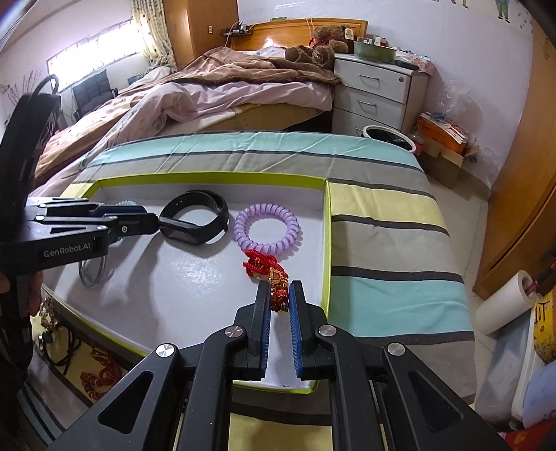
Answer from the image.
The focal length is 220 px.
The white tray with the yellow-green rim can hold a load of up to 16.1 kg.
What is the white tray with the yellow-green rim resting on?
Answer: A striped cloth on the bed
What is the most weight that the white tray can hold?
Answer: 16.1 kg
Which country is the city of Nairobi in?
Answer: Nairobi is in Kenya.
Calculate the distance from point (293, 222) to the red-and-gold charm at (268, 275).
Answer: 5.1 cm
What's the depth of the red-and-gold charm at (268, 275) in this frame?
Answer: 14.6 cm
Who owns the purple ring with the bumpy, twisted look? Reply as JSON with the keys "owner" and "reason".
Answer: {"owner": null, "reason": "The photo doesn't show who owns it, so I can't tell."}
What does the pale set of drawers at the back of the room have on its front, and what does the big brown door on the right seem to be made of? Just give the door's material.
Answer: Wood, by the look of it
